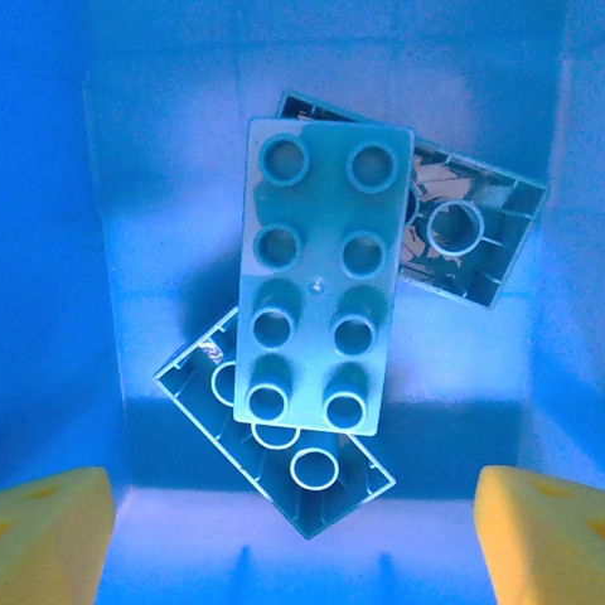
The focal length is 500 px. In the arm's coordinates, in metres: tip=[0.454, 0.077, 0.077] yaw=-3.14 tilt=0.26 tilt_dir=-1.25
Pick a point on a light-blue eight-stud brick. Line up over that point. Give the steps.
Light-blue eight-stud brick: pixel (320, 276)
Going straight down, the gripper lands at: (307, 379)
Error right in the picture ≈ 0.005 m
Error up in the picture ≈ 0.039 m
Picture right, in the arm's axes = (cos(yaw), sin(yaw)) = (cos(-3.14), sin(-3.14)) = (-1.000, -0.002)
Picture up, in the arm's axes = (-sin(yaw), cos(yaw)) = (0.002, -1.000)
Move = error right × picture right + error up × picture up = 0.005 × (-1.000, -0.002) + 0.039 × (0.002, -1.000) = (-0.005, -0.039) m
Goal = tip + move = (0.454, 0.077) + (-0.005, -0.039) = (0.449, 0.038) m
Distance to move = √((-0.005)² + (-0.039)²) = 0.039 m
Lined up before moving (within 0.02 m)? 0.039 ≥ 0.02, so no
